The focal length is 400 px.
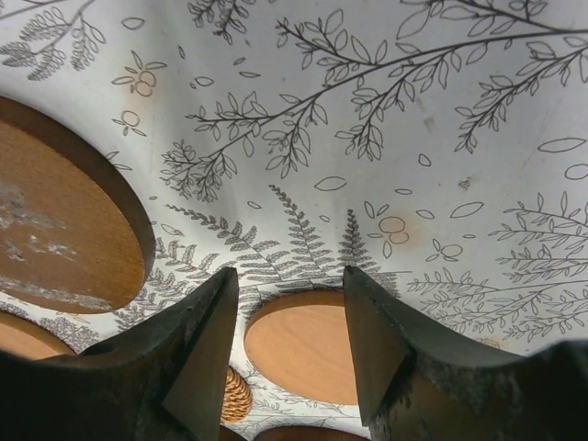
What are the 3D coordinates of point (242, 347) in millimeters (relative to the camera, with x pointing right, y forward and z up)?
(-27, 210, -67)

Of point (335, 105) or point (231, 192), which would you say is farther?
point (231, 192)

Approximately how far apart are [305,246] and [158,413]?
0.315ft

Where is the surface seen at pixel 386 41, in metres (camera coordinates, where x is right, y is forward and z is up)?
(0.023, 0.101, 0.045)

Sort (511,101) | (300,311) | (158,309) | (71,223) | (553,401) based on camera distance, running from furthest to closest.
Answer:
(158,309) > (300,311) > (71,223) > (511,101) > (553,401)

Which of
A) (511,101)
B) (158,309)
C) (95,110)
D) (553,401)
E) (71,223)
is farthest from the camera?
(158,309)

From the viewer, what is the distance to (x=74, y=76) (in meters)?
0.122

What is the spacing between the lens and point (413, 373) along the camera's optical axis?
64 millimetres

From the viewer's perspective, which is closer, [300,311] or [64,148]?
[64,148]

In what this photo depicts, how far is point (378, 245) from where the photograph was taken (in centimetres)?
14.6

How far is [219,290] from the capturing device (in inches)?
4.49

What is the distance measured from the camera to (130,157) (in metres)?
0.139

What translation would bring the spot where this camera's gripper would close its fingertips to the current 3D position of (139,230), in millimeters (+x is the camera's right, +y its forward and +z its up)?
(-58, 2, 16)

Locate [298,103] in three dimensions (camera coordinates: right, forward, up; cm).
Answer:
(0.1, 11.6, 3.4)

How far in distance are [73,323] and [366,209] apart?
0.186 m

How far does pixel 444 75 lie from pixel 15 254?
180 millimetres

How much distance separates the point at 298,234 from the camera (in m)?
0.149

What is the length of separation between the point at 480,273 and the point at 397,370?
0.090 meters

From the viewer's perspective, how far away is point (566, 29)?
0.093 metres

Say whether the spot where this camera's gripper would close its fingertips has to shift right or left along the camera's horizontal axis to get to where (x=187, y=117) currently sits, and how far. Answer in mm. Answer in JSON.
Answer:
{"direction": "left", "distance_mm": 32}

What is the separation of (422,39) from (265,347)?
0.487ft

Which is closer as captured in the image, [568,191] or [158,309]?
[568,191]

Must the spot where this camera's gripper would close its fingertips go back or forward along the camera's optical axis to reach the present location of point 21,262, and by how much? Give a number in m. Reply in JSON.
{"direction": "forward", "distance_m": 0.023}

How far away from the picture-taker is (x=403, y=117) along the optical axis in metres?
0.113

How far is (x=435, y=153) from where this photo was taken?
4.67 inches

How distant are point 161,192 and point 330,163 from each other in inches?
2.54

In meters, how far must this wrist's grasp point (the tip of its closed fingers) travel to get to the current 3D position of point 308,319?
0.033
